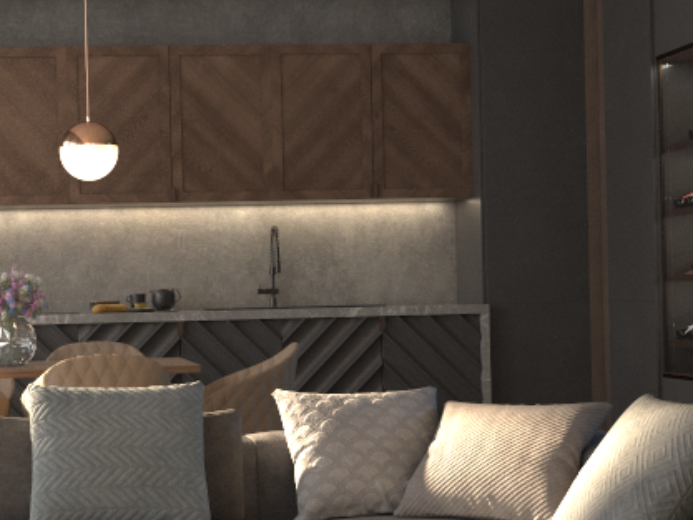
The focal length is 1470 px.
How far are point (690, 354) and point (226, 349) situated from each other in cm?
234

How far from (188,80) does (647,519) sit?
17.6 feet

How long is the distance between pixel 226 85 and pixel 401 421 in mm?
4054

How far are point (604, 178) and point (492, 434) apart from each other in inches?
170

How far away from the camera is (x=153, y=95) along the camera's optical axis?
804cm

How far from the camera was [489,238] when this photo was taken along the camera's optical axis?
27.1ft

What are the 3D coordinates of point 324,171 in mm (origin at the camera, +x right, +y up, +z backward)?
(-125, 489, -8243)

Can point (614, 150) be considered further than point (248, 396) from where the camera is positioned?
Yes

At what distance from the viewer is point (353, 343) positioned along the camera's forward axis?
8.03m

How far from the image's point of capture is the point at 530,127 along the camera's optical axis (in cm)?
833

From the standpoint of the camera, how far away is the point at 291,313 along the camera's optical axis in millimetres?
7919

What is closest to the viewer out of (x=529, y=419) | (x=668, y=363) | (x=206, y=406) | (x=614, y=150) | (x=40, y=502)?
(x=40, y=502)

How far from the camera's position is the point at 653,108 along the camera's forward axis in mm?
7749

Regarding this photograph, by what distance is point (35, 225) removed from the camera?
8225mm

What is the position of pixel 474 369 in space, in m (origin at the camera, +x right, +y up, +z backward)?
(0.69, -0.60, -8.16)

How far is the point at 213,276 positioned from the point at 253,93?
1079mm

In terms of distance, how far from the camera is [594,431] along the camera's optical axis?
426cm

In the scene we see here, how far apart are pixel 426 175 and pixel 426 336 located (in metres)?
0.93

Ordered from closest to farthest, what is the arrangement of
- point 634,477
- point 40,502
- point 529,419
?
point 634,477, point 40,502, point 529,419

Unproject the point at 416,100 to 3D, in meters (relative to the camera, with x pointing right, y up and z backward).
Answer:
(0.38, 0.89, -8.37)

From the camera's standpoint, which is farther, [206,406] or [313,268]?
[313,268]

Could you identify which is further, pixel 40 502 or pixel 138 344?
pixel 138 344

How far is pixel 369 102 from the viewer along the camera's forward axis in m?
8.30
